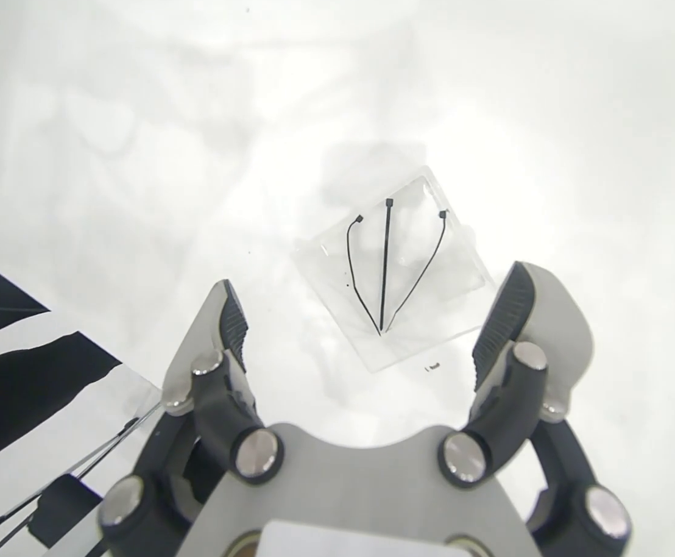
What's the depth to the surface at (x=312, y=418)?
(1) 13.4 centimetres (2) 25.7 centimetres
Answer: 2
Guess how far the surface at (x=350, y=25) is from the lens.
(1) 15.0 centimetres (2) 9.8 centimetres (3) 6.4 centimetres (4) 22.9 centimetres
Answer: 1
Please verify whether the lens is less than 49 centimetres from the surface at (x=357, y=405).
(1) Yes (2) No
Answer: 1
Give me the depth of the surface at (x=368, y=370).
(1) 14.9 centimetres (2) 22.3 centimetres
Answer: 2
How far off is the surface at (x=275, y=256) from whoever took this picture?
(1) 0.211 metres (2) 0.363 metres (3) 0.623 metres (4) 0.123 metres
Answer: 1
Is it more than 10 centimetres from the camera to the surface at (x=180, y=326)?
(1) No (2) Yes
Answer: 2
